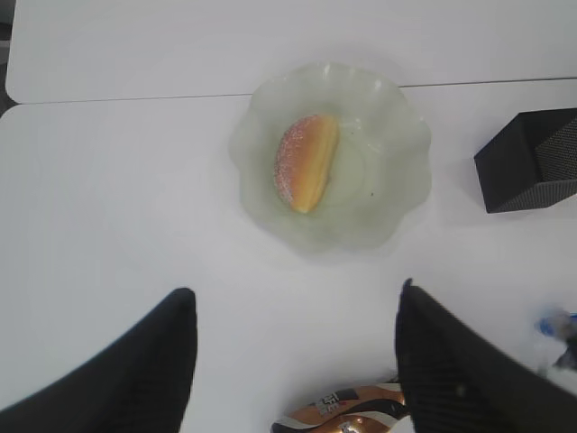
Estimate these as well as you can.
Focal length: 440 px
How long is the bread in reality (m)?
Best guess, 0.107 metres.
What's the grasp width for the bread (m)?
0.060 metres or so.
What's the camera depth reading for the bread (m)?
It's about 0.471 metres away.
